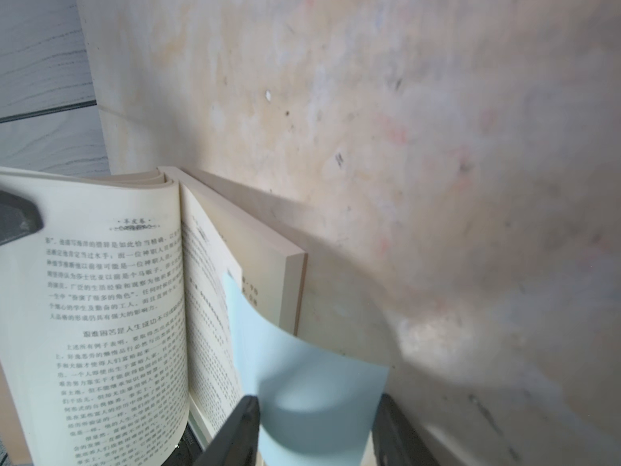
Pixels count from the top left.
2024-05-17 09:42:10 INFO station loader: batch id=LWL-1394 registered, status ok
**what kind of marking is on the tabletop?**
scattered dark specks and faint blotches

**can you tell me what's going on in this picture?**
a gripper is holding a small piece of paper next to an open book with printed text, on a mottled beige surface.

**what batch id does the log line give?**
the batch id is LWL-1394.

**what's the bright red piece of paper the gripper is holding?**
the paper in the gripper is actually light blue, not red.

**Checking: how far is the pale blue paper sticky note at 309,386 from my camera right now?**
Depth: 0.083 m.

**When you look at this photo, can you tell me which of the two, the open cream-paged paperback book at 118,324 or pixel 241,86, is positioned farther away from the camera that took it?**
My answer is the open cream-paged paperback book at 118,324.

